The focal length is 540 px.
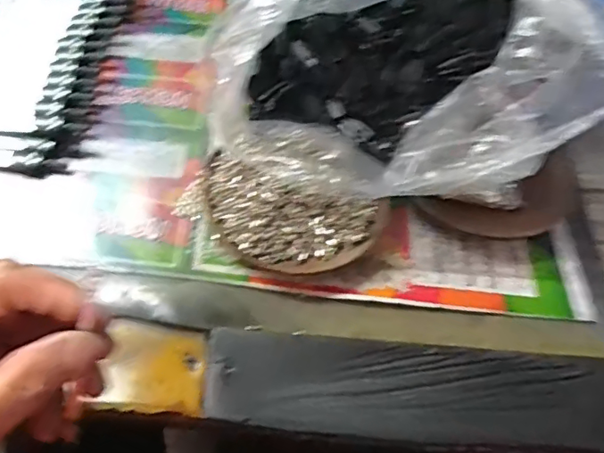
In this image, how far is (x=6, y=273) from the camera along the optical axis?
0.600 feet

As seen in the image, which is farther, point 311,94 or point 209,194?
point 311,94

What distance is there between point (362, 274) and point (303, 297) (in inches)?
1.61

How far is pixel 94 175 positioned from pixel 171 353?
0.14 meters

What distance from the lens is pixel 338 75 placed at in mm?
383

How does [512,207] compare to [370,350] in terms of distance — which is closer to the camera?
[370,350]

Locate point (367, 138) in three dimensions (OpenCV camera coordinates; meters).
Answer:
(0.042, -0.061, 0.374)

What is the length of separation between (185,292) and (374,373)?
4.50 inches

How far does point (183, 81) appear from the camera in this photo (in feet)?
1.31

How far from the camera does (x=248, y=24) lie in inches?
11.83

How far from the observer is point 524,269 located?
0.36 m

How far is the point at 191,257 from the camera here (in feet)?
1.09

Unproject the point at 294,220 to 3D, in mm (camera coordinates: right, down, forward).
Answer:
(-6, -4, 334)

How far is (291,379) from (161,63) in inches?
10.24

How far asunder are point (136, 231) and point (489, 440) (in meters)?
0.23

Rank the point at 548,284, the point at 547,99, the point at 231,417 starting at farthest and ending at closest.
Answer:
the point at 548,284, the point at 547,99, the point at 231,417

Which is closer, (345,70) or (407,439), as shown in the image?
(407,439)

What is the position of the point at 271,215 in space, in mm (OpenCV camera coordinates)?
(-20, -7, 329)

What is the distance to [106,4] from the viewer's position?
0.40 meters

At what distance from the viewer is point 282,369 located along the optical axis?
29.7 cm

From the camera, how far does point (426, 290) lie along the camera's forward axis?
349 millimetres

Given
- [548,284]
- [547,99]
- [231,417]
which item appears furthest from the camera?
[548,284]

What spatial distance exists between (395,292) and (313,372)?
7.7 centimetres
